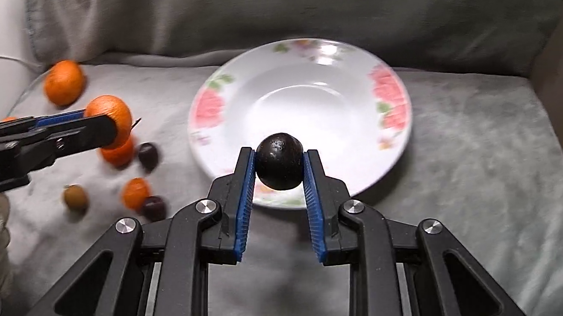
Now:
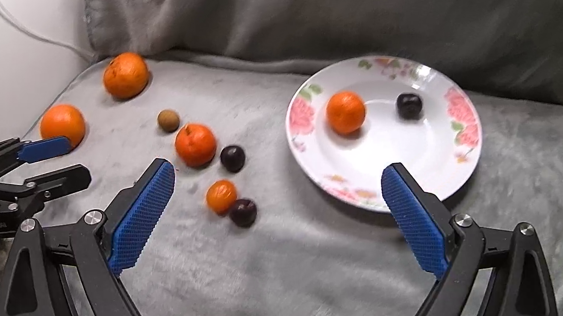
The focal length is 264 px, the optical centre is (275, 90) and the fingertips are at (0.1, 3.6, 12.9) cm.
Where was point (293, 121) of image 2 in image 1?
[199, 114]
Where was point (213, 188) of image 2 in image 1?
[129, 187]
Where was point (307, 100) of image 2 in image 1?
[215, 91]
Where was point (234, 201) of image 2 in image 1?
[146, 198]
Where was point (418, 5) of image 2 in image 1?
out of view
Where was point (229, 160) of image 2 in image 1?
[144, 158]
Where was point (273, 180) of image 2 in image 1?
[186, 176]
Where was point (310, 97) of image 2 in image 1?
[219, 87]
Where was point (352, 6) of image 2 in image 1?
out of view
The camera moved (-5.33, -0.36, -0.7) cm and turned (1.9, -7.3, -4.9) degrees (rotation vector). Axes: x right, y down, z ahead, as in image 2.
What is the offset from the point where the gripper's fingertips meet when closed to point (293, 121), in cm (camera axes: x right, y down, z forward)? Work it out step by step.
In image 1: (199, 114)
Lens distortion: small
With the camera's turn undone = (199, 114) rotated by (-1.9, 7.3, 4.9) degrees = (232, 117)
Parallax in x = 232 - 293 = -61 px
Pixels from centre = 232 - 275 = -43 px
Depth = (focal length * move right - pixels from centre * move ahead) / parallax = (264 * (-5.33) - (-43) * (-0.7)) / (-61) = (-1407.12 - 30.1) / (-61) = -1437.22 / (-61) = 23.6 cm
Right of the camera = (x - centre x) * depth / focal length = (293 - 275) * 23.6 / 264 = 1.6 cm
Down from the camera = (y - centre y) * depth / focal length = (121 - 90) * 23.6 / 264 = 2.8 cm
Offset = (right, down, depth) - fingertips = (1.6, 2.8, 23.6) - (0.1, 3.6, 12.9) = (1.5, -0.8, 10.7) cm
Would closing now pinch that exact spot? no
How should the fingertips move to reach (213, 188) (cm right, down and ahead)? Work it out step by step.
In image 1: (129, 187)
Lens distortion: too large to triangulate
Depth by eye ≈ 19.7 cm
Right of the camera ≈ -4.9 cm
Down from the camera ≈ 7.9 cm
Offset = (right, down, depth) - fingertips = (-4.9, 7.9, 19.7) - (0.1, 3.6, 12.9) = (-5.0, 4.3, 6.8) cm
Would closing now pinch that exact spot? no
